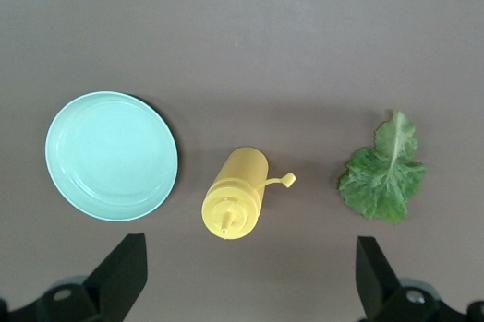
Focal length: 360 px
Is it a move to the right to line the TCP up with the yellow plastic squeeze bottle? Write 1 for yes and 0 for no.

0

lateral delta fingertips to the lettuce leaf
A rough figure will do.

right: 17 cm

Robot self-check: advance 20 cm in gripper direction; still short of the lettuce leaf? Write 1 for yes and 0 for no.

1

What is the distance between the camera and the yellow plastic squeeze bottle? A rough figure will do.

approx. 36 cm

